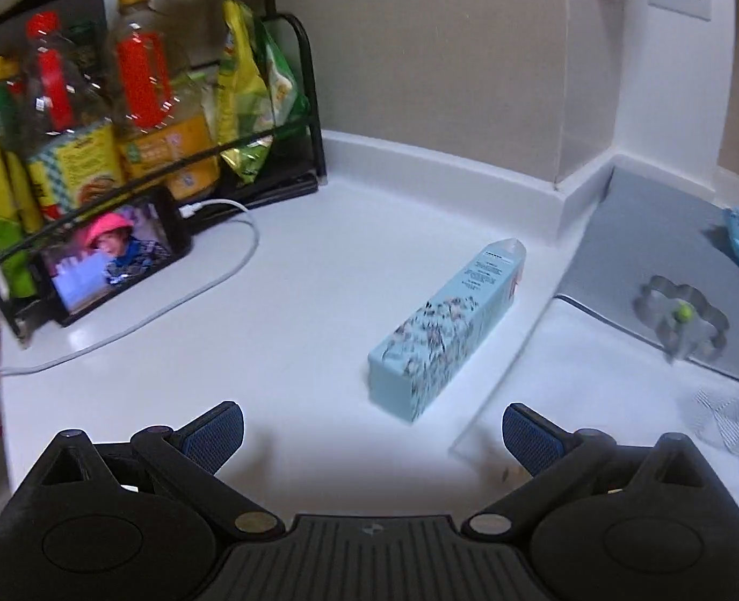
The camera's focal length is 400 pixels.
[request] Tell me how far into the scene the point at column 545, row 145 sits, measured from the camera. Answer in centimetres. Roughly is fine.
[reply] about 31cm
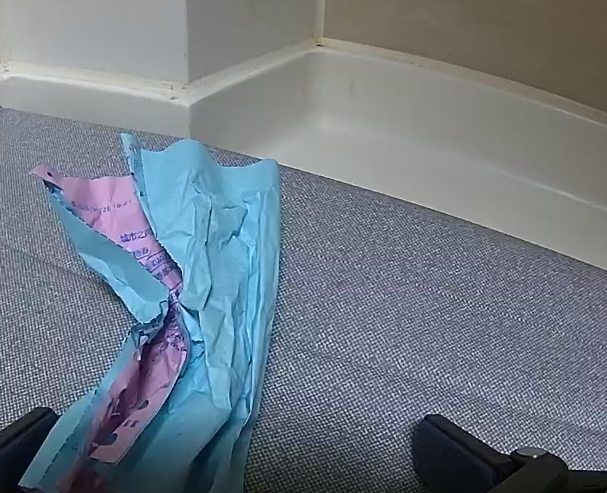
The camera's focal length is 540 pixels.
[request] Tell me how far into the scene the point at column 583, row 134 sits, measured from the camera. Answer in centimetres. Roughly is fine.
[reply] about 31cm
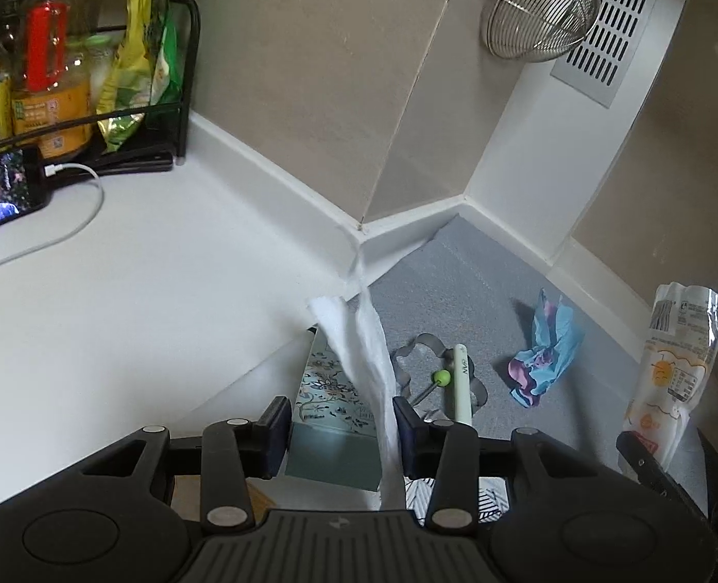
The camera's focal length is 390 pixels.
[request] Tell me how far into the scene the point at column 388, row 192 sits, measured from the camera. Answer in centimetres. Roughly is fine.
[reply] about 36cm
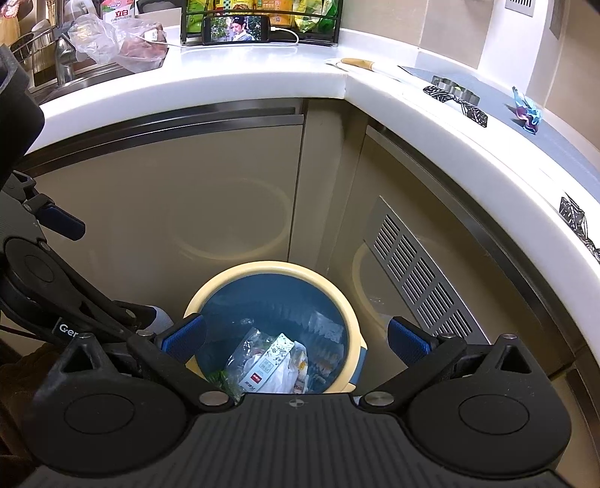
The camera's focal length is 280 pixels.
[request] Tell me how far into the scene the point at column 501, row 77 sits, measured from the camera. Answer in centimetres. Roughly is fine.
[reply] about 44cm
